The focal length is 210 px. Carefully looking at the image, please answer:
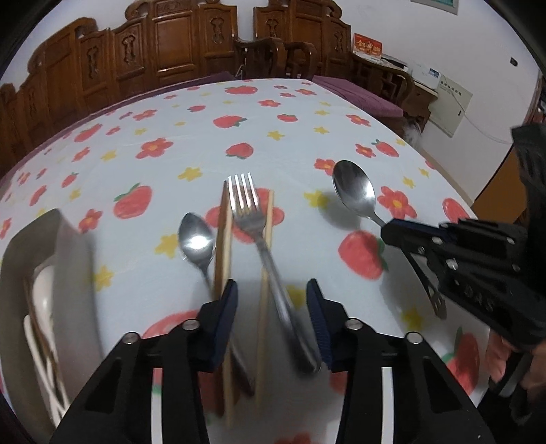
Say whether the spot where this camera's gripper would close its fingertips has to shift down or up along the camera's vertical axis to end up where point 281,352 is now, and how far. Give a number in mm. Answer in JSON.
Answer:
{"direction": "down", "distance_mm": 46}

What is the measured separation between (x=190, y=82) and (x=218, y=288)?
1080 millimetres

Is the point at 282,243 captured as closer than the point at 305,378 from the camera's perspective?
No

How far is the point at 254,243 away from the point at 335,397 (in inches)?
5.39

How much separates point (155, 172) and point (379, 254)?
261 mm

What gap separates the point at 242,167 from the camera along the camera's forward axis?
23.0 centimetres

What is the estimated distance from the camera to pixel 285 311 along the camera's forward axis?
0.464 ft

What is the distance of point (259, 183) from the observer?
0.216 m

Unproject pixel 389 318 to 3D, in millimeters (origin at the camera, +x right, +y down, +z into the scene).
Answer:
(96, 71, 142)

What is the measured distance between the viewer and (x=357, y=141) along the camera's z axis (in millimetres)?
302

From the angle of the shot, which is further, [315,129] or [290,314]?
[315,129]

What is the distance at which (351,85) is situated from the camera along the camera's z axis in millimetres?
969

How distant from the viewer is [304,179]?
22.8 centimetres

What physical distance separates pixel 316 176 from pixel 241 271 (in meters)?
0.140

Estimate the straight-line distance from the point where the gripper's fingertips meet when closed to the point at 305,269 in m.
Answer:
0.043

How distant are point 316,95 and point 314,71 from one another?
0.286m

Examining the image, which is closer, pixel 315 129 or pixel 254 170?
pixel 254 170

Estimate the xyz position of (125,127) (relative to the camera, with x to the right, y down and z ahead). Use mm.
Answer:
(-283, -202, 294)

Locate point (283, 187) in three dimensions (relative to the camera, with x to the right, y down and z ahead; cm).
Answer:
(1.2, -4.6, 21.6)

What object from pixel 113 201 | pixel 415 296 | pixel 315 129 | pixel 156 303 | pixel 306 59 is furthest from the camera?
pixel 306 59

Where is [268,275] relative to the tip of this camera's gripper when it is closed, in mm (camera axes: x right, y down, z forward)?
(-3, -2, 27)

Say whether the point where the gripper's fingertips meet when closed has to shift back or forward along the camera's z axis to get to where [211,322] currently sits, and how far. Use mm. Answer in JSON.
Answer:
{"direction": "back", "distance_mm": 51}

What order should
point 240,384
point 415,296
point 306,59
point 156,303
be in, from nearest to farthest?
point 240,384 < point 156,303 < point 415,296 < point 306,59

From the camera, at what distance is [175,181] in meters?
0.210

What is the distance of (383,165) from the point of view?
269mm

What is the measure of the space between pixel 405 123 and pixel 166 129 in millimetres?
1600

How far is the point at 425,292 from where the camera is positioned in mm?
156
